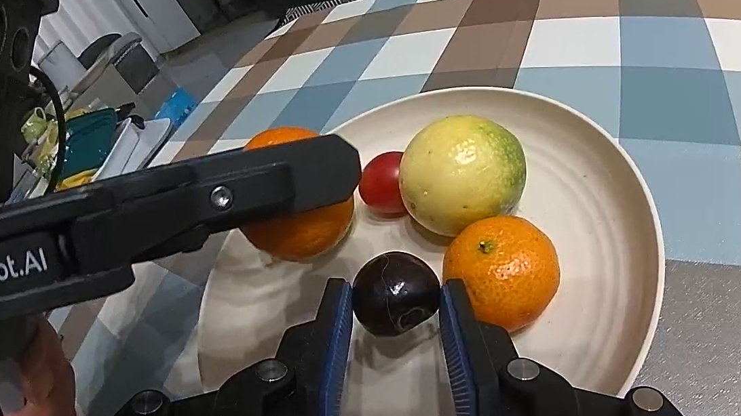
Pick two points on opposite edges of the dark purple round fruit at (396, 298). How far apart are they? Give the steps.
Physical span: about 2.4 cm
Edges: (373, 258), (413, 327)
Span in the image = sqrt((413 - 373)^2 + (327 - 258)^2) = 80 px
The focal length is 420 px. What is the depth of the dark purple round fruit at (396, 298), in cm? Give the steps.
Distance = focal length * physical span / span in the image = 420 * 2.4 / 80 = 12.6 cm
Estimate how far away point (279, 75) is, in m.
0.40
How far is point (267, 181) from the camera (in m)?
0.10
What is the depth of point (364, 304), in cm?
11.9
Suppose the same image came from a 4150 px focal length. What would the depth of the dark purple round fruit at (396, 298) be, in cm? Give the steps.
Distance = focal length * physical span / span in the image = 4150 * 2.4 / 80 = 124.5 cm
